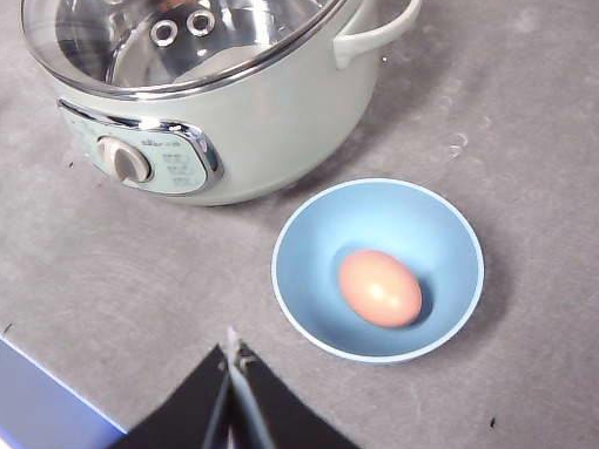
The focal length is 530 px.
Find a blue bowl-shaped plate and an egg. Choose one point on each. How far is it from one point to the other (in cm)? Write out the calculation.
Blue bowl-shaped plate: at (394, 217), depth ≈ 35.2 cm
Egg: at (378, 285), depth ≈ 32.6 cm
Difference across the image ≈ 4.7 cm
Depth difference = 35.2 - 32.6 = 2.6 cm
Total distance = sqrt(difference across the image^2 + depth difference^2) = sqrt(4.7^2 + 2.6^2) = 5.4 cm
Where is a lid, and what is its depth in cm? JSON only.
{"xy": [118, 35], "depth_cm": 44.2}
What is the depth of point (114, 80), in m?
0.442
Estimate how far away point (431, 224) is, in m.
0.337
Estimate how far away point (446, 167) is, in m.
0.397
